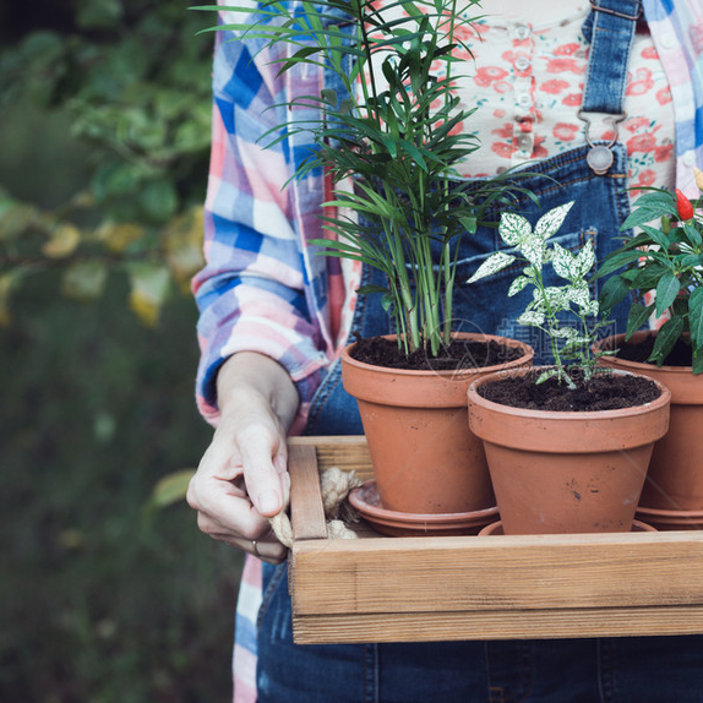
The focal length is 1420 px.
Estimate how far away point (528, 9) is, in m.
1.128
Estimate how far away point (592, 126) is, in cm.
111.3
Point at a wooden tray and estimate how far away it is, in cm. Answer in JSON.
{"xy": [588, 571], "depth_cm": 87.0}
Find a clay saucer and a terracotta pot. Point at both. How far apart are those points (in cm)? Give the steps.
Clay saucer: pixel (500, 528), depth ≈ 96.1 cm
Terracotta pot: pixel (567, 463), depth ≈ 89.4 cm
Offset in the image plane ≈ 6.6 cm
Depth offset = 96.1 - 89.4 = 6.7 cm
Total distance = sqrt(offset in the image plane^2 + depth offset^2) = sqrt(6.6^2 + 6.7^2) = 9.4 cm
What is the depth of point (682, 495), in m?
0.974
